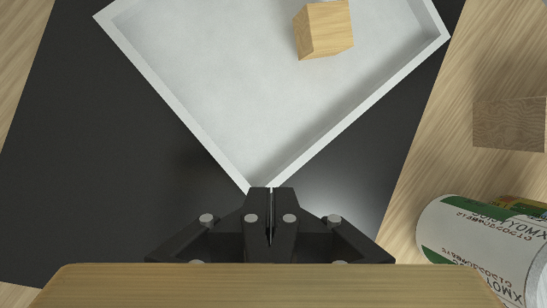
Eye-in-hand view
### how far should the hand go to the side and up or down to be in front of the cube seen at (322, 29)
right by 1.4 in and up by 2.4 in

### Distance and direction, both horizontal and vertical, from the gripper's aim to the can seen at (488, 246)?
right by 6.5 in and down by 3.5 in

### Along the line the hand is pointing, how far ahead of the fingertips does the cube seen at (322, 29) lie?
~5.0 in

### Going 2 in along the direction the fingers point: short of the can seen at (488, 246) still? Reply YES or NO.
YES

